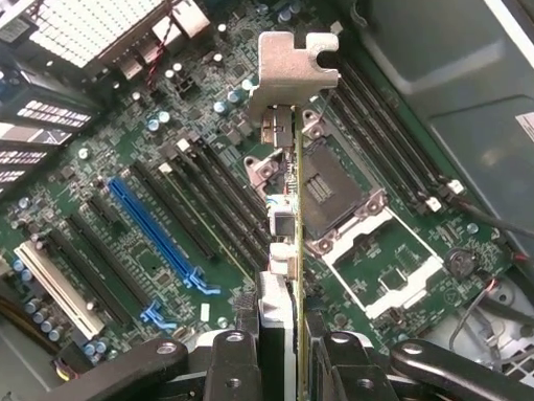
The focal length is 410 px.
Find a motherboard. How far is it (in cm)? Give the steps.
Pixel: (135, 240)
Opposite edges: (86, 351), (398, 96)
Apparent size = √((398 − 86)² + (351 − 96)²) = 403 px
Physical size ≈ 30.3 cm
Distance = focal length × physical size / apparent size = 410 × 30.3 / 403 = 30.8 cm
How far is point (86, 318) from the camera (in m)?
0.30
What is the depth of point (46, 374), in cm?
29.4
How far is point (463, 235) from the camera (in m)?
0.32
